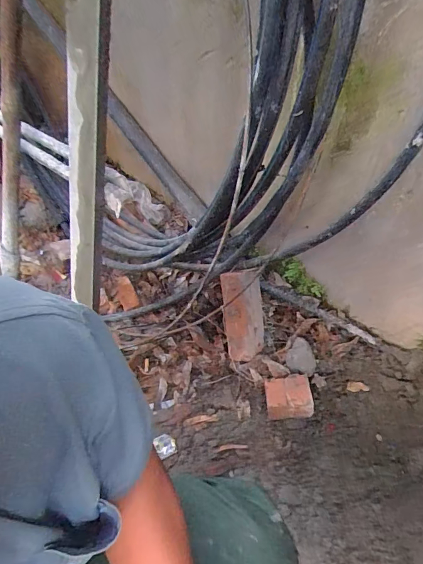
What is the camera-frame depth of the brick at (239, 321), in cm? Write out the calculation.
Opposite edges: (239, 272), (246, 362)
Real span across the view ≈ 21.4 cm
Span in the image = √((246 - 239)² + (362 - 272)²) = 90 px
Focal length ≈ 370 px
Depth = focal length × real span / span in the image = 370 × 21.4 / 90 = 88.0 cm
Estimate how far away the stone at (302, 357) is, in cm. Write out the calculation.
Opposite edges: (300, 337), (300, 374)
Real span across the view ≈ 8.5 cm
Span in the image = 374 - 337 = 37 px
Depth = focal length × real span / span in the image = 370 × 8.5 / 37 = 85.0 cm
